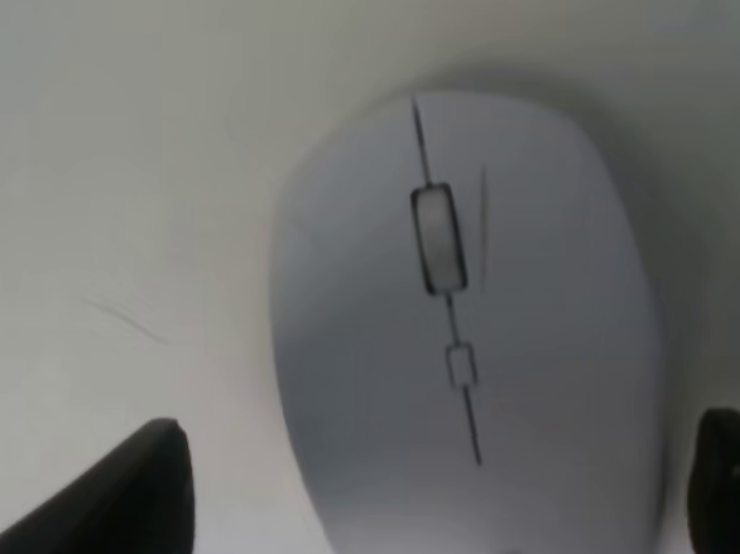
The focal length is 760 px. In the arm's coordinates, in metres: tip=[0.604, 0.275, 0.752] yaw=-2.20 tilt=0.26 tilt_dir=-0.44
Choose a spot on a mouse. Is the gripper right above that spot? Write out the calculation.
Mouse: at (462, 331)
Spot straight below the gripper: (432, 446)
Gap right in the image ≈ 0.005 m
Gap up in the image ≈ 0.019 m
Image right, in the arm's axes = (cos(yaw), sin(yaw)) = (cos(-2.20), sin(-2.20)) = (-0.589, -0.808)
Image up, in the arm's axes = (-sin(yaw), cos(yaw)) = (0.808, -0.589)
Move = gap right × image right + gap up × image up = 0.005 × (-0.589, -0.808) + 0.019 × (0.808, -0.589) = (0.012, -0.015) m
New position = tip + move = (0.604, 0.275) + (0.012, -0.015) = (0.616, 0.260) m
Distance to move = √(0.012² + (-0.015)²) = 0.019 m
Lined up (within 0.02 m)? 0.019 < 0.02, so yes
